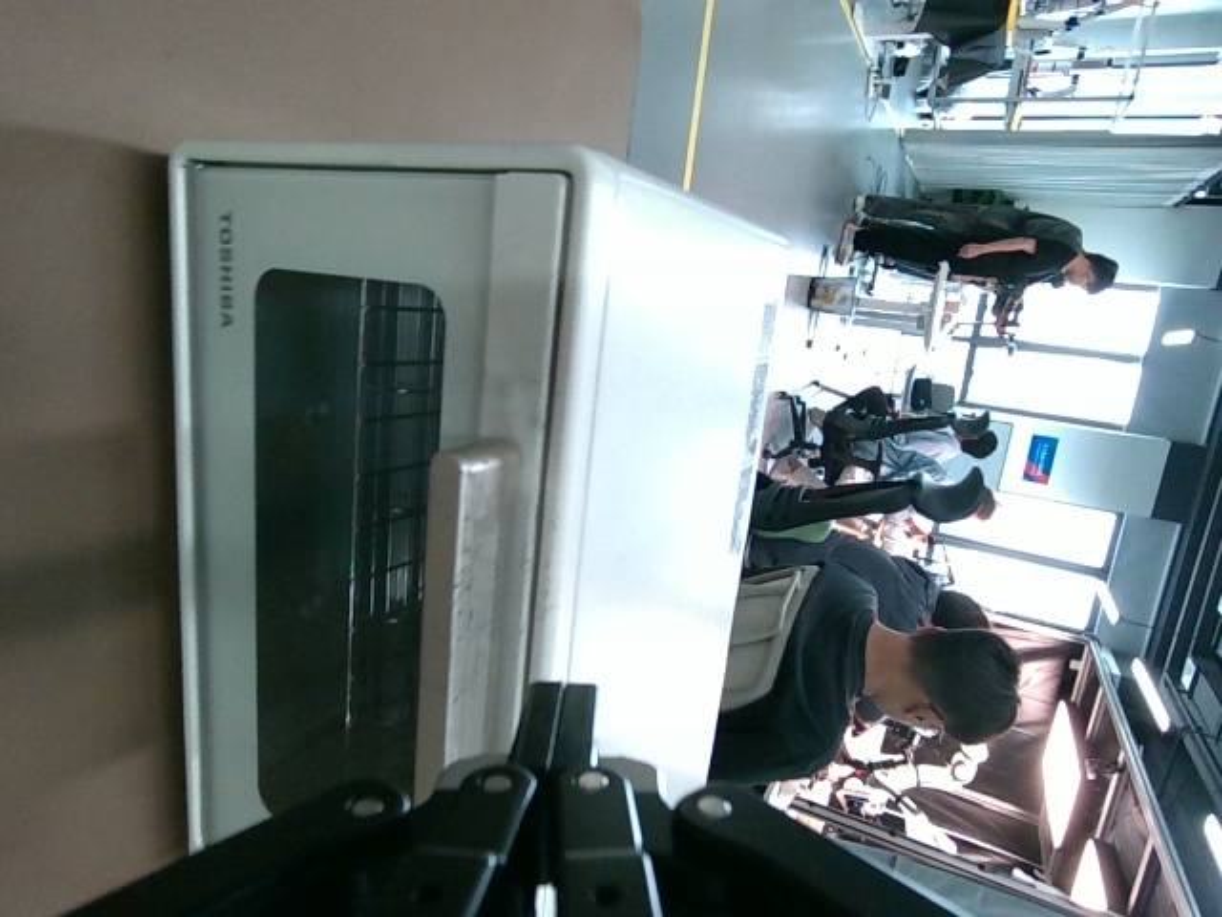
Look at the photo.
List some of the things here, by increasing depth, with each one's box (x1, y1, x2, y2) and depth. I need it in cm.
white toaster oven: [172, 143, 785, 848], 22.3 cm
white plastic chair: [720, 565, 819, 711], 141.4 cm

